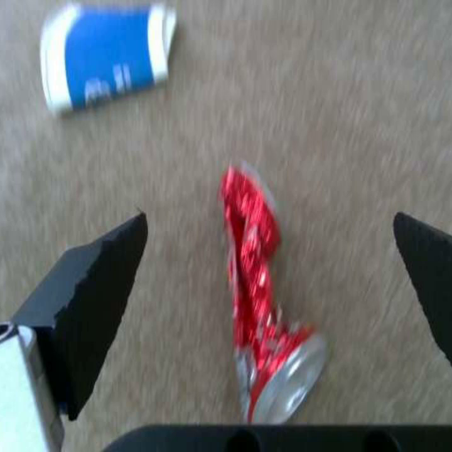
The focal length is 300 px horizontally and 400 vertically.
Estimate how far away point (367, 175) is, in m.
0.215
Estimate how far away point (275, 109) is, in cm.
24.3
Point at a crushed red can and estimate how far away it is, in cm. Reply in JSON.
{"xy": [279, 355], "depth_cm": 14.3}
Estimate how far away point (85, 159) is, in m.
0.245
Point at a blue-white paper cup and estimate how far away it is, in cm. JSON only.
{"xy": [101, 54], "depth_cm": 26.5}
